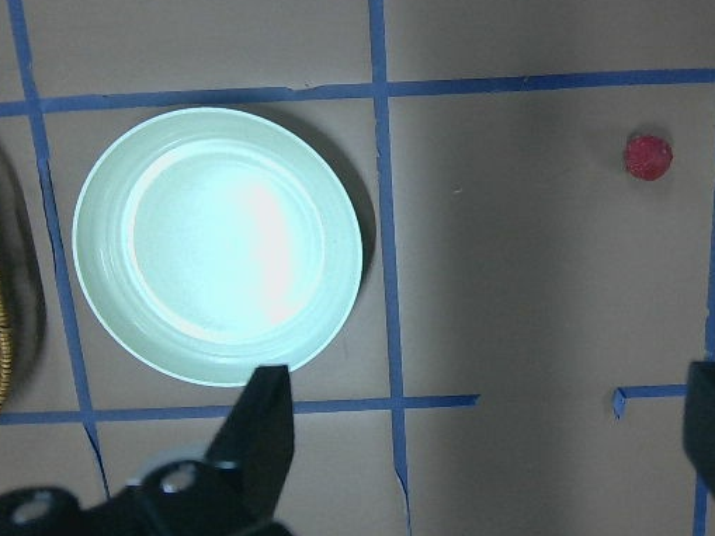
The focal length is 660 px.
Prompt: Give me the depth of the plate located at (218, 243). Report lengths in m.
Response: The plate located at (218, 243) sits about 0.471 m away.

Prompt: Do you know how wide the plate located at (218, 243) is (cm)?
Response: Just about 19.9 cm.

